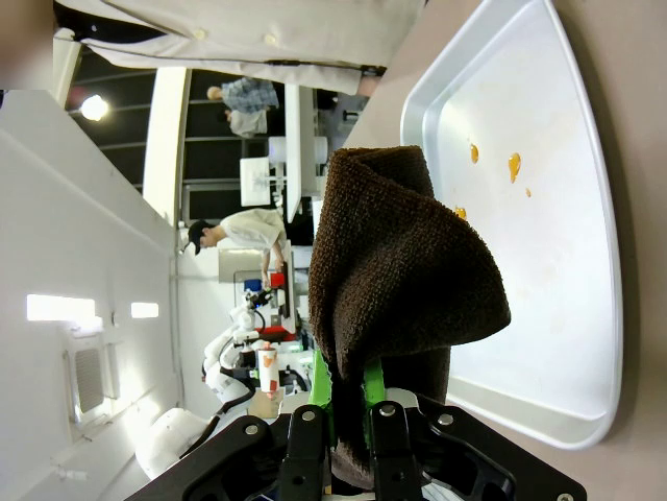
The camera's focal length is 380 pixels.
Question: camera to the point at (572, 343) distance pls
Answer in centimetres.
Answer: Roughly 23.2cm.

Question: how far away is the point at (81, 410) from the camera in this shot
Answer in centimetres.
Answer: The depth is 227.2cm.

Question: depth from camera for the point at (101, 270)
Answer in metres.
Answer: 3.025m, roughly.

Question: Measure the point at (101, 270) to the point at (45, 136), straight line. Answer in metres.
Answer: About 1.412m.

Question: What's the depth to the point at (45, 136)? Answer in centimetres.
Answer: Estimated at 199.7cm.

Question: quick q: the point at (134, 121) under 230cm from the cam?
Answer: Nope.

